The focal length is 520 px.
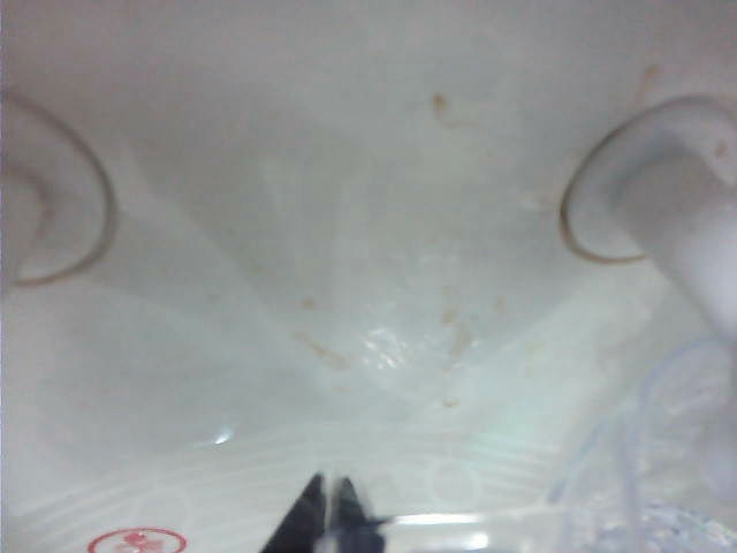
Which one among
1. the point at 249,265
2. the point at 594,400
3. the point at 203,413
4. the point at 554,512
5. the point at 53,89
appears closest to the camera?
the point at 53,89

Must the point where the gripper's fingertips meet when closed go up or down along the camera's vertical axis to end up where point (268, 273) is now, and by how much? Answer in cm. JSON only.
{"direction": "up", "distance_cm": 3.9}

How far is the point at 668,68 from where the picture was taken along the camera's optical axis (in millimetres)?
75

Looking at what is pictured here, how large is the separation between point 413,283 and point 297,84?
4.1 centimetres

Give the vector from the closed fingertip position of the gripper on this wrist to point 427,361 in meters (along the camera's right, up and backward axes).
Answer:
(0.020, 0.020, -0.016)

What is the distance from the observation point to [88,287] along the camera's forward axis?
8.1cm

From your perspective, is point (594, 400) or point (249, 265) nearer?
point (249, 265)

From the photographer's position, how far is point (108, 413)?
0.336 ft

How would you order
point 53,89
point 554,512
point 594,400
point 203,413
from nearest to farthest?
point 53,89, point 203,413, point 594,400, point 554,512

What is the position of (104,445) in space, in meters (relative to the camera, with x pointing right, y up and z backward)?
(-0.057, -0.035, -0.109)

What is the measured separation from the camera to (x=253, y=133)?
7.0cm

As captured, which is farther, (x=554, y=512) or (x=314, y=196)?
(x=554, y=512)

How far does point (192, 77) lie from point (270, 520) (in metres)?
0.124

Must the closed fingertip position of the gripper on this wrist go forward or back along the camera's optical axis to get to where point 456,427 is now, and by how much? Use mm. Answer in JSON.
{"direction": "forward", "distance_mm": 36}

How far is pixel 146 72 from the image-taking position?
63 mm

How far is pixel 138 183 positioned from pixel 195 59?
1.9 centimetres

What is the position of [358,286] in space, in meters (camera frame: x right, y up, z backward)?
(-0.003, -0.001, -0.092)

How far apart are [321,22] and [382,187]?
25mm

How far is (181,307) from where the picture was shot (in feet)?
0.288

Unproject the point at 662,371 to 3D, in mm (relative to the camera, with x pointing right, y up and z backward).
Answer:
(70, -23, -130)

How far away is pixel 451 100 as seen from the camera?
72mm

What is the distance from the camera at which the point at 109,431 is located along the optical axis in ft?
0.349

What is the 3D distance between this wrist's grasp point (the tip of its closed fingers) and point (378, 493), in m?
0.059

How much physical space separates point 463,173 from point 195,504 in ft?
0.355

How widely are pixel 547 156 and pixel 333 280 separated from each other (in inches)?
1.58

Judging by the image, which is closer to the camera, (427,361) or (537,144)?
(537,144)

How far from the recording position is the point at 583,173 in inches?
3.33
